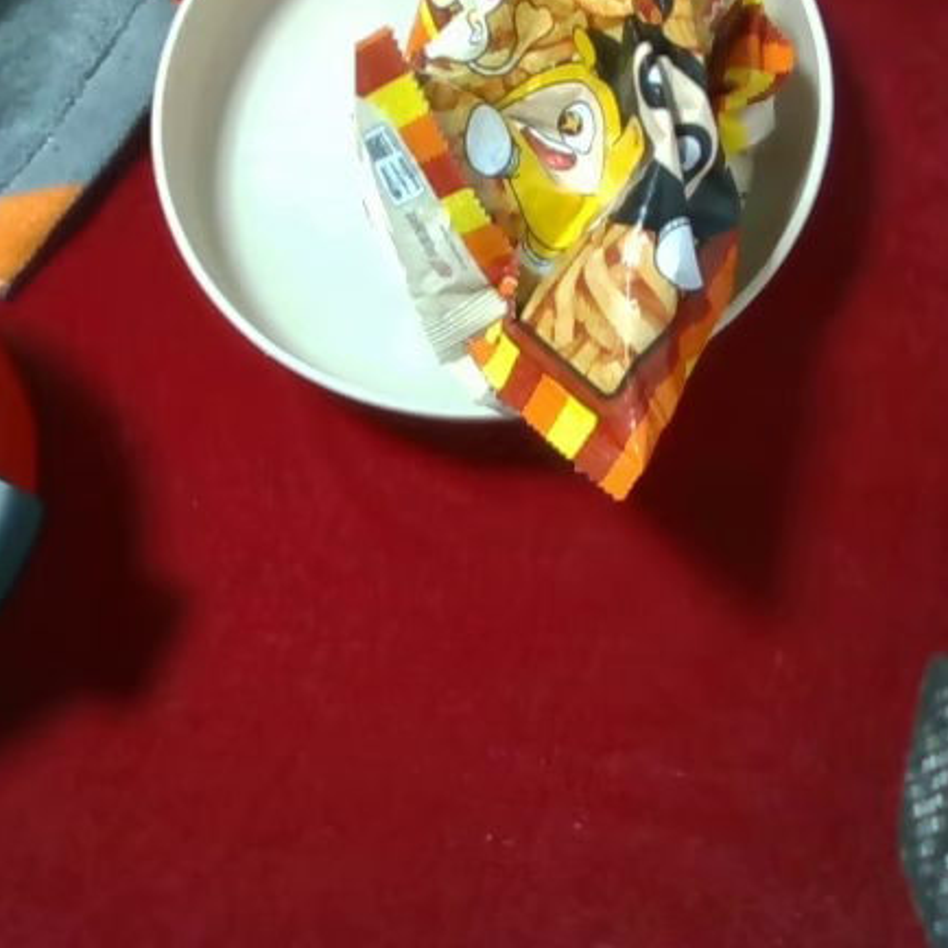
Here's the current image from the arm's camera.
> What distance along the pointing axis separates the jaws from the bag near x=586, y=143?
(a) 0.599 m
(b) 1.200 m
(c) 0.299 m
c
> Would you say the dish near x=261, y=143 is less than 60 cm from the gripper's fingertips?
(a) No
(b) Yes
b
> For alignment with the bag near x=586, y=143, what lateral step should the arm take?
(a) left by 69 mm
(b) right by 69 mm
b
